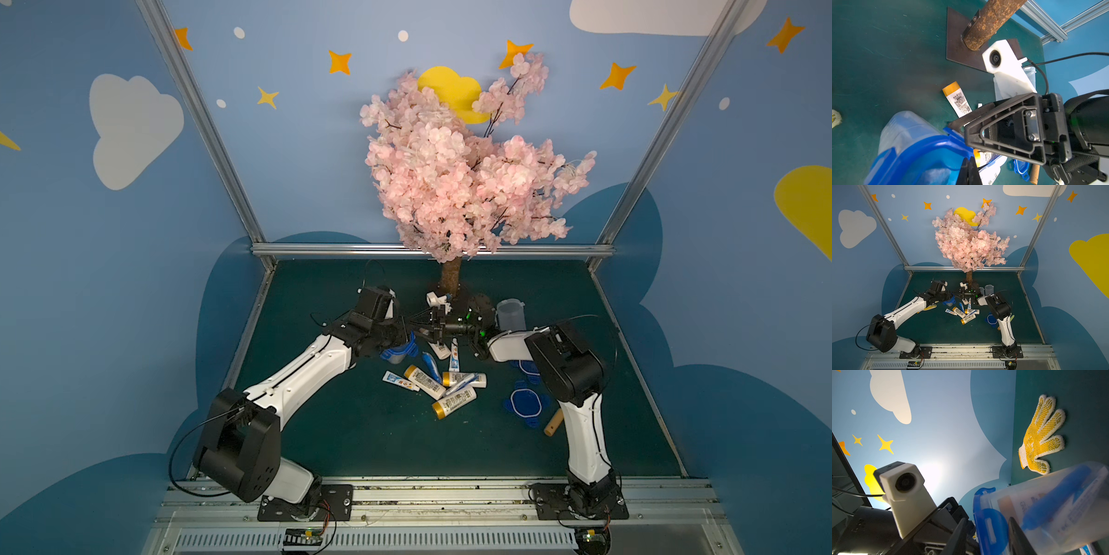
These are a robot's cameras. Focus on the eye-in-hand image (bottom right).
How far forward until the jaws are level with the yellow glove at 1039,438 in centimetres? Answer: 20
Say the move that gets the fingers lined up with the yellow glove at 1039,438. In centimetres, please. Count left and down as positive. Answer: -13, -2
